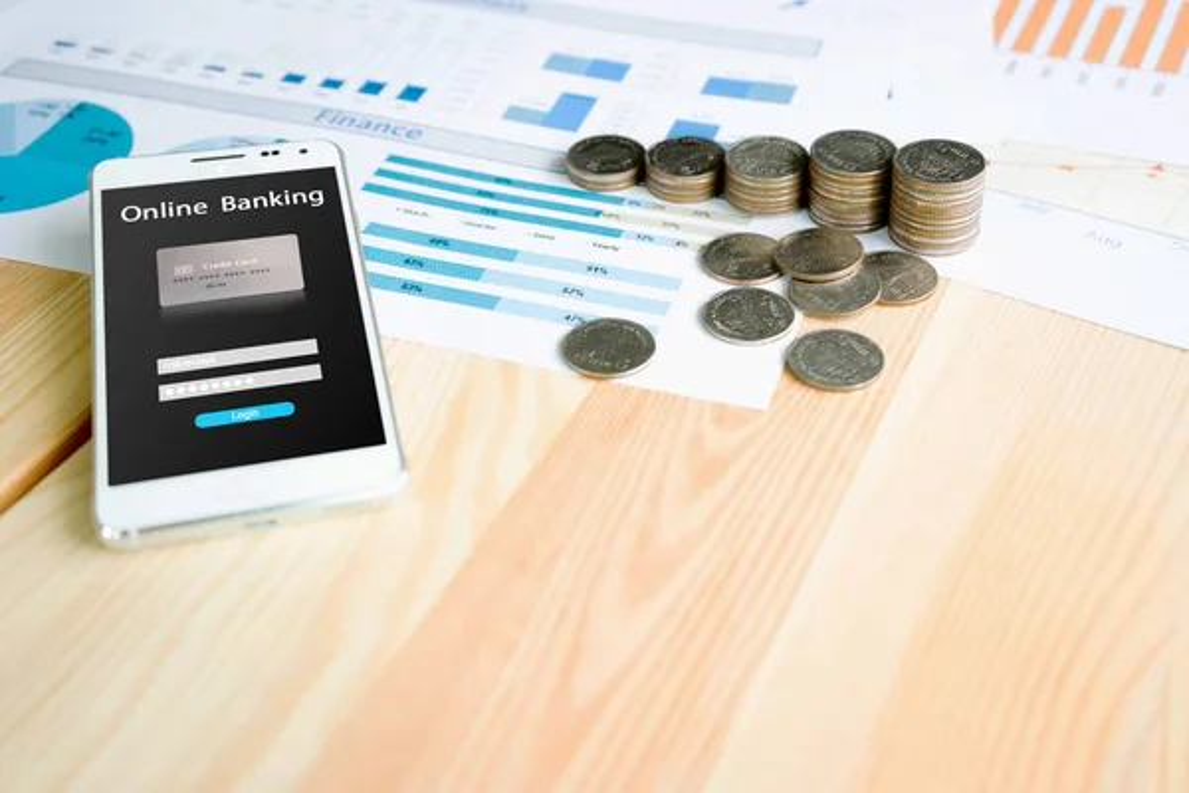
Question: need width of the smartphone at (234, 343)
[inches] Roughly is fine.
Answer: roughly 3in

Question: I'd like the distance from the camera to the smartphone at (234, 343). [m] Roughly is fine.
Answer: I'd say 0.51m.

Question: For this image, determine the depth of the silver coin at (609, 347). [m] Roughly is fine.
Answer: About 0.54m from the camera.

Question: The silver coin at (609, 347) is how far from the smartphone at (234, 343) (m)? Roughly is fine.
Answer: I get 0.10m.

